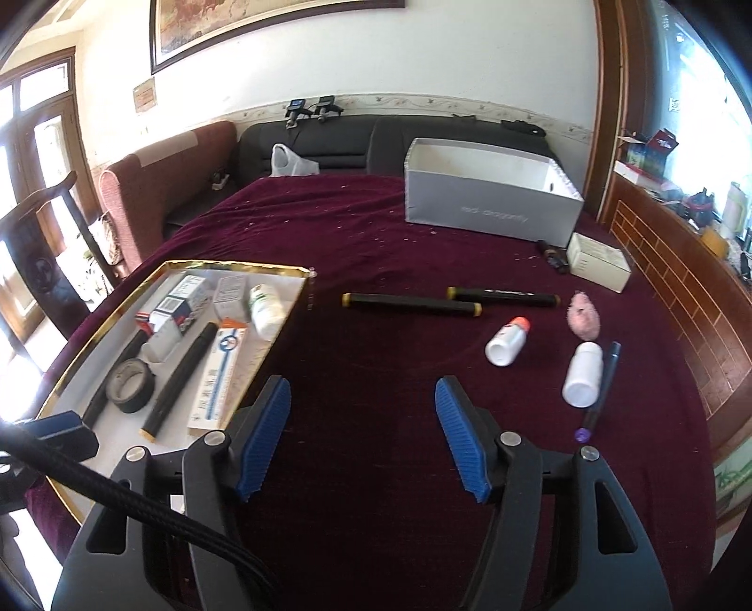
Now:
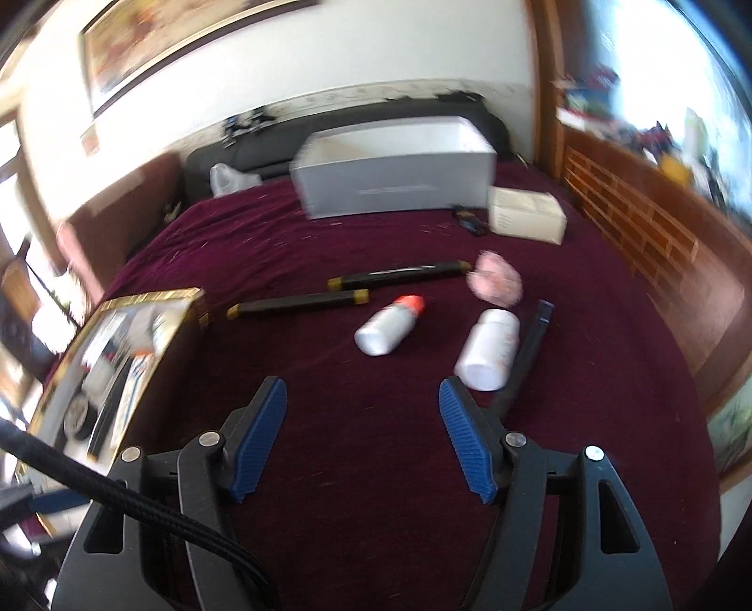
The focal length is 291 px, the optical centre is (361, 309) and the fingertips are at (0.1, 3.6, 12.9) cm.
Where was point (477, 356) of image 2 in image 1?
[582, 378]
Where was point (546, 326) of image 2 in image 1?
[616, 361]
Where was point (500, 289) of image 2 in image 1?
[589, 326]
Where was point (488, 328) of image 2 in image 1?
[588, 357]
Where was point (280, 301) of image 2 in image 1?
[399, 299]
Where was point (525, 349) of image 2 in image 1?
[605, 378]
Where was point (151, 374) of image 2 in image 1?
[265, 350]
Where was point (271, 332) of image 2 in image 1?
[389, 328]
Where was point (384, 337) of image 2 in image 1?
[508, 351]
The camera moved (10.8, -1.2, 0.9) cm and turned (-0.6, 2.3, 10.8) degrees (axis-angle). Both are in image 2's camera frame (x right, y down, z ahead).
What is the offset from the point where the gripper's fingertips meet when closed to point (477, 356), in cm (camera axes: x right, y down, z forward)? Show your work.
Match in image 1: (582, 378)
Lens distortion: too large to triangulate
Estimated depth ≈ 19.0 cm
Right of the camera ≈ 8.1 cm
Down from the camera ≈ 3.3 cm
From the fingertips = (right, down, depth) - fingertips = (8.1, 3.3, 19.0) - (0.1, 3.6, 12.9) = (8.0, -0.3, 6.1) cm
Would the fingertips close on that exact spot? no
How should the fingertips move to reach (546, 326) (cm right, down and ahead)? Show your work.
Match in image 1: (616, 361)
Lens distortion: too large to triangulate
Estimated depth ≈ 22.0 cm
Right of the camera ≈ 16.4 cm
Down from the camera ≈ 1.5 cm
From the fingertips = (right, down, depth) - fingertips = (16.4, 1.5, 22.0) - (0.1, 3.6, 12.9) = (16.3, -2.1, 9.1) cm
Would the fingertips close on that exact spot? no
